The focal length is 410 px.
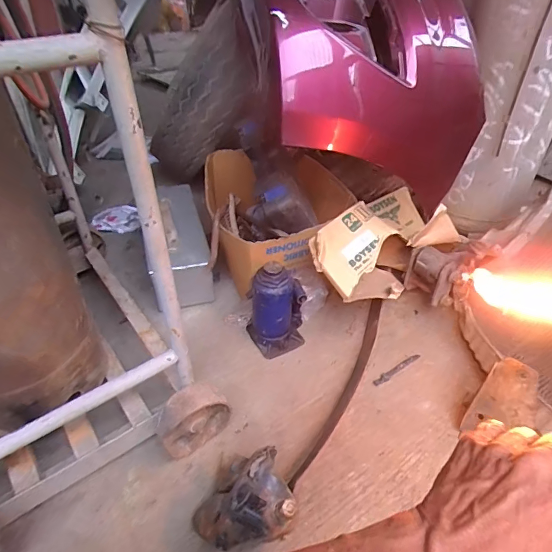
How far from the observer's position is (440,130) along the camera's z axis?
955mm

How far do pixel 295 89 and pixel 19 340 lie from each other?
30.38 inches

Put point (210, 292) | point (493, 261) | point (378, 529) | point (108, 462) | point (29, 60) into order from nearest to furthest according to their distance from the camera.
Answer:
point (378, 529)
point (29, 60)
point (108, 462)
point (493, 261)
point (210, 292)

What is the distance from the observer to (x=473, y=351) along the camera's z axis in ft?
3.163

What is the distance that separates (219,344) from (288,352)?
0.174 metres

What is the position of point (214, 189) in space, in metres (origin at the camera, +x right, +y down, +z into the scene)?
(-0.213, -0.300, 1.405)

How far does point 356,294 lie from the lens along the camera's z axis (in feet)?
2.966

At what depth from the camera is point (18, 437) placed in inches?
23.26

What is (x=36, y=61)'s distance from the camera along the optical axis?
394 mm

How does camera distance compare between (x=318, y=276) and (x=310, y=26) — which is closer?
(x=310, y=26)

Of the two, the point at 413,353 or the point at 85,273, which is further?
the point at 85,273

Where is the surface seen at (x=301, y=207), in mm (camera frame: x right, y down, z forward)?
(63, -168, 1002)

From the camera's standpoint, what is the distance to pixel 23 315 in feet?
1.909

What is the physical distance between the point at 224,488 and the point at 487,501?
561 mm

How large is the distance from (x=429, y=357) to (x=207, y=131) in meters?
0.952

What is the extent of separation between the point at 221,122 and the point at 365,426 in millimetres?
970

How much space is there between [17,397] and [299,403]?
53.5cm

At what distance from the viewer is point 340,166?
1344 mm

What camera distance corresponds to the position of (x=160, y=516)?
2.343ft

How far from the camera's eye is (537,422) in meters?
0.779

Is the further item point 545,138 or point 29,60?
point 545,138

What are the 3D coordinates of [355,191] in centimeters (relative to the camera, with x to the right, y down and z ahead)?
(24.3, -26.0, 124.9)

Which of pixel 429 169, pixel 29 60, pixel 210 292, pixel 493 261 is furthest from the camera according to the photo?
pixel 210 292
